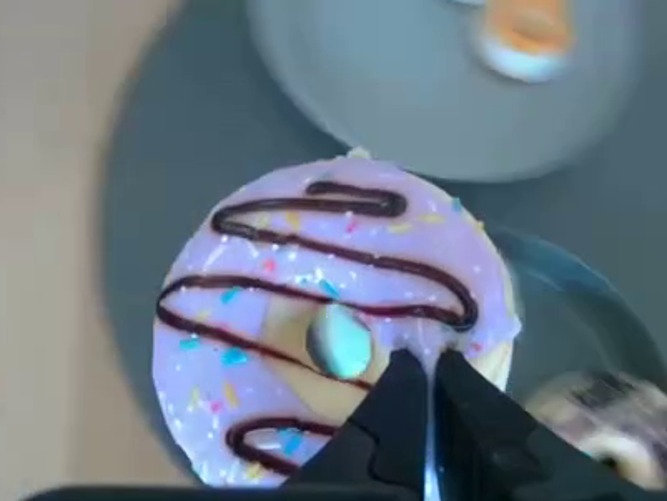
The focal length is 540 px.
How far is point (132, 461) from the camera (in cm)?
22.3
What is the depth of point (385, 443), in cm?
6.8
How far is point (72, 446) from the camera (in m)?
0.22
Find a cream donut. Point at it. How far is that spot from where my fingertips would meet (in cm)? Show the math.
Where the fingertips would meet: pixel (432, 391), depth ≈ 10.9 cm
Cream donut: pixel (340, 232), depth ≈ 11.9 cm
Forward = object depth - fingertip depth = 11.9 - 10.9 = 1.0 cm
Right of the fingertips ≈ -1.9 cm
Down from the fingertips ≈ -3.3 cm
Distance = √(forward² + right² + down²) = √(1.0² + (-1.9)² + (-3.3)²) = 3.9 cm
